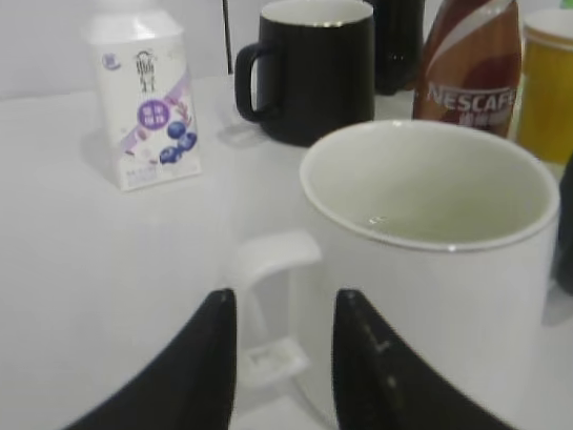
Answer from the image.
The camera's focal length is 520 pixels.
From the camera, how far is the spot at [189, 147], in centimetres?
32.9 cm.
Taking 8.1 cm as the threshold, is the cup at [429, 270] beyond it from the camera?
Yes.
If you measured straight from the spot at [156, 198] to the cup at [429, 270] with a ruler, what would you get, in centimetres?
21.5 cm.
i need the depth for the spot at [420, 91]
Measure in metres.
0.311 m.
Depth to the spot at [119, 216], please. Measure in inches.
12.0 in.
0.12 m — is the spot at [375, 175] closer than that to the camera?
No.
